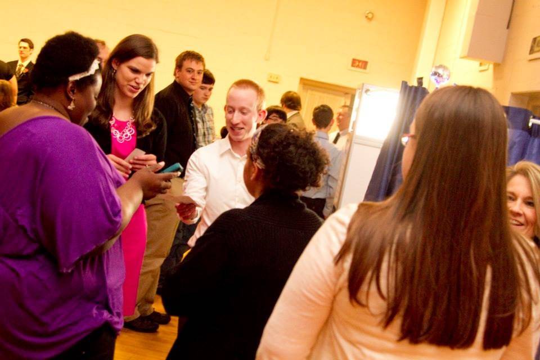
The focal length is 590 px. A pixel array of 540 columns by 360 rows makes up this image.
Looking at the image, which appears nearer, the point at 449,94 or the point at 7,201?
the point at 449,94

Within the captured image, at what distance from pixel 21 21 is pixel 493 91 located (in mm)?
7459

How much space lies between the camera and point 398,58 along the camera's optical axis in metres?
9.76

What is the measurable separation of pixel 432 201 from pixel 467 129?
6.2 inches

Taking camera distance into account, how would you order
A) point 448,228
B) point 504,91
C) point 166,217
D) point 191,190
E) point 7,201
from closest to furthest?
point 448,228 < point 7,201 < point 191,190 < point 166,217 < point 504,91

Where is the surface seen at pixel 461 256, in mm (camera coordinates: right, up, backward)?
(373, -149, -1150)

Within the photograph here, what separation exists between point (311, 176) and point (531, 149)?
197 centimetres

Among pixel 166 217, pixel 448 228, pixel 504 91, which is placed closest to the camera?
pixel 448 228

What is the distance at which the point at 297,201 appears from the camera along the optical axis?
1803mm

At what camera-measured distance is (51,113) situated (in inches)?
62.4

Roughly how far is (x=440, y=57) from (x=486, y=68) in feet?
9.18

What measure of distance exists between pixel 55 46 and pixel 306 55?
830 centimetres

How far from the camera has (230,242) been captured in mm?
1627

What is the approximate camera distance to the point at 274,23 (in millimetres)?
9656

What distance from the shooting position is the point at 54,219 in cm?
152

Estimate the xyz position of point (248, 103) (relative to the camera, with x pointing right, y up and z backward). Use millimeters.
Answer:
(-101, 358, -2758)

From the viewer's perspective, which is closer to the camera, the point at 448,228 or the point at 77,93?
the point at 448,228

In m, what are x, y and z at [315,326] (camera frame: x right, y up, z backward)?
(0.09, -0.31, -1.24)

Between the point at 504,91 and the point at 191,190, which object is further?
the point at 504,91

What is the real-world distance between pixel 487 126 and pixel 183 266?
2.95ft

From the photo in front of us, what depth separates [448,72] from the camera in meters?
4.10

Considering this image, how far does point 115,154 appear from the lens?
303cm

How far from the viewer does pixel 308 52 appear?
970 cm
